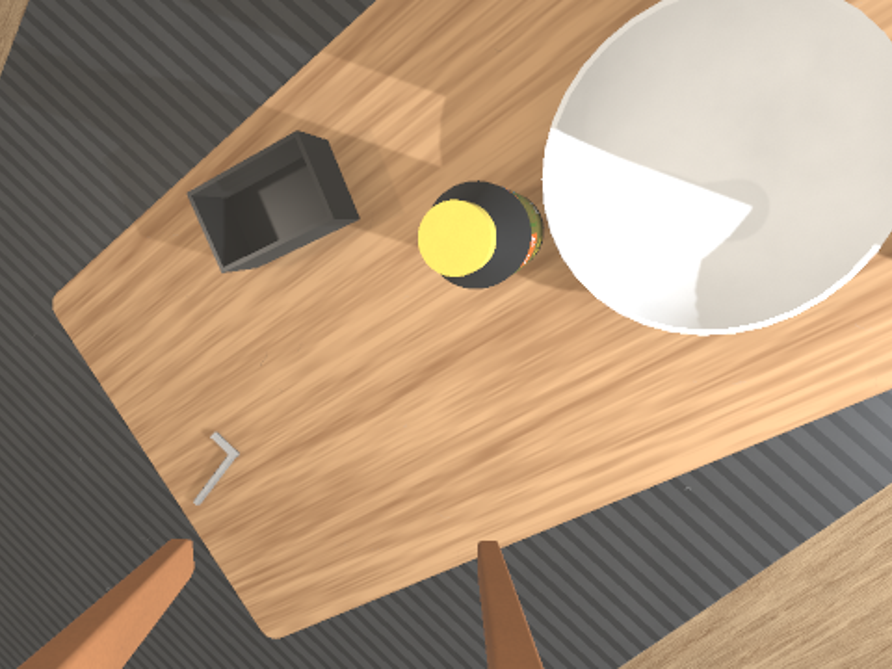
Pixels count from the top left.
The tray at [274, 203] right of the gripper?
no
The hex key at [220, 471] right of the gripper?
no
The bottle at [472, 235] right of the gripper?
yes
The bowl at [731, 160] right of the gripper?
yes
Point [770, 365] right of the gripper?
yes
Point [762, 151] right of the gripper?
yes
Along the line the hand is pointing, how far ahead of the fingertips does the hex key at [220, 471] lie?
282 mm
